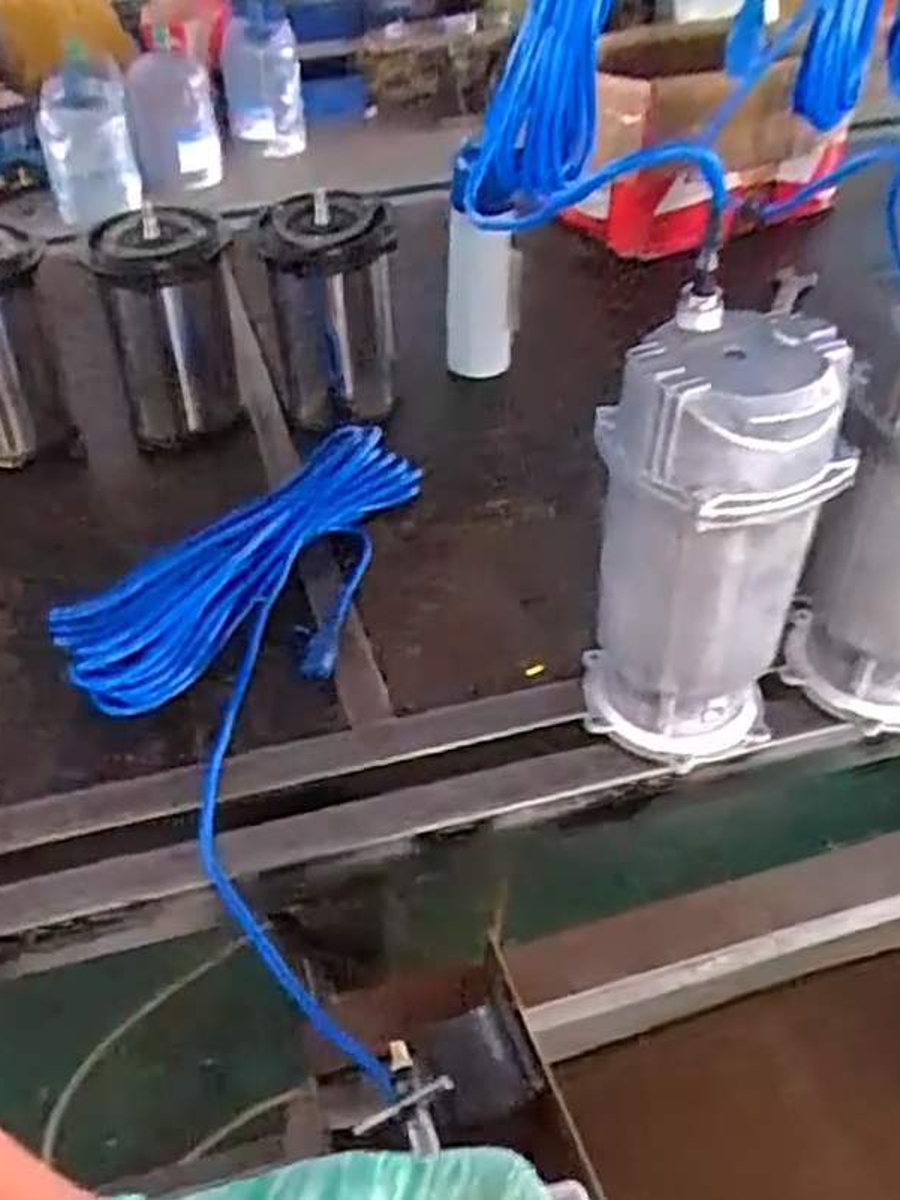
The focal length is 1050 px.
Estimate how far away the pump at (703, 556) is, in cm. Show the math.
Edge pixels: (717, 294), (697, 760)
Actual span ≈ 30.8 cm
Span in pixels = √((717 − 697)² + (760 − 294)²) = 466 px
Depth = focal length × actual span ÷ span in pixels = 1050 × 30.8 ÷ 466 = 69.4 cm
